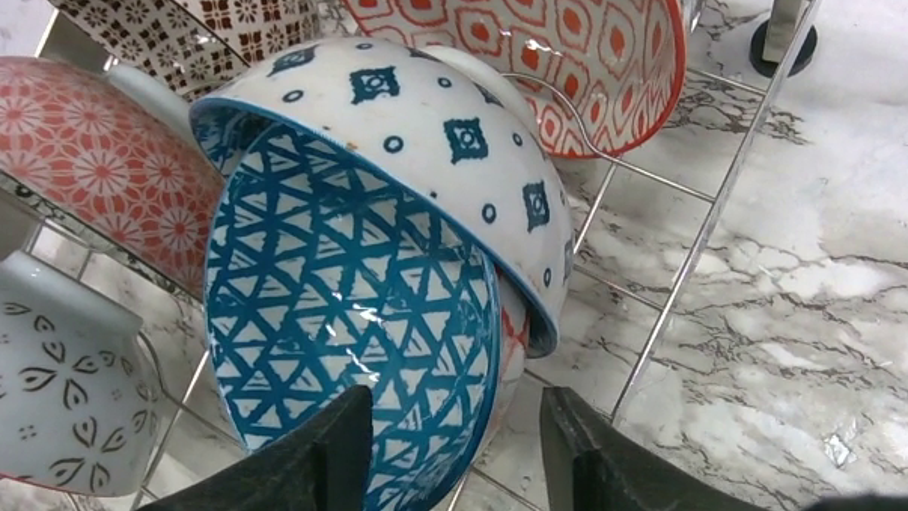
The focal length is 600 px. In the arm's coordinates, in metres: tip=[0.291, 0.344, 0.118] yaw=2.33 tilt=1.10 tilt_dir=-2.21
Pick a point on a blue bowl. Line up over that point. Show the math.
Blue bowl: at (347, 306)
Going straight down, the gripper lands at: (544, 412)
Gap right in the image ≈ -0.055 m
Gap up in the image ≈ 0.035 m
Image right, in the arm's axes = (cos(yaw), sin(yaw)) = (cos(2.33), sin(2.33)) = (-0.688, 0.725)
Image up, in the arm's axes = (-sin(yaw), cos(yaw)) = (-0.725, -0.688)
Move = gap right · image right + gap up · image up = -0.055 · (-0.688, 0.725) + 0.035 · (-0.725, -0.688) = (0.012, -0.064) m
Target = tip + move = (0.291, 0.344) + (0.012, -0.064) = (0.303, 0.280) m
Distance to move = √(0.012² + (-0.064)²) = 0.065 m
Already lined up (within 0.02 m)? 0.065 ≥ 0.02, so no
